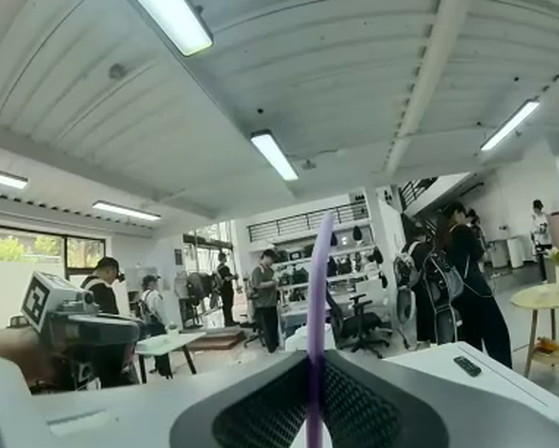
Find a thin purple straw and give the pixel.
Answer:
(316, 346)

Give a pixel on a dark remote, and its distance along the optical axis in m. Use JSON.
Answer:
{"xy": [467, 368], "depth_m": 0.482}

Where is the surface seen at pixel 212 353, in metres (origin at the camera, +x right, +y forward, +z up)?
(-1.339, 3.813, -2.409)

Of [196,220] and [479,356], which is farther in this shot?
[196,220]

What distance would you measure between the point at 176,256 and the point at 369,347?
514.3 cm

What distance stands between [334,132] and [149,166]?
247.9 centimetres

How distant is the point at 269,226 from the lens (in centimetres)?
507.2

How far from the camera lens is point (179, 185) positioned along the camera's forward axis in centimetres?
355.9

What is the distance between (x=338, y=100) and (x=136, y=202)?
3.77 meters

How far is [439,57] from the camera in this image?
1323 millimetres

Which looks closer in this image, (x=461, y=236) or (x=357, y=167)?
(x=461, y=236)

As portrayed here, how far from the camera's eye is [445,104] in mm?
2106

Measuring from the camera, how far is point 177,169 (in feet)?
10.12

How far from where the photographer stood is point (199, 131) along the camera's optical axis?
2.40 meters

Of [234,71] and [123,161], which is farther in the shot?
[123,161]

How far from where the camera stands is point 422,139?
292.5cm

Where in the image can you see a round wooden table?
[548, 299]

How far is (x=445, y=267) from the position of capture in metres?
1.27

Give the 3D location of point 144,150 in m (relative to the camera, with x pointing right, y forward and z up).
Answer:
(-1.640, 2.518, 0.897)

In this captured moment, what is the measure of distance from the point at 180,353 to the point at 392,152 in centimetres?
540.6
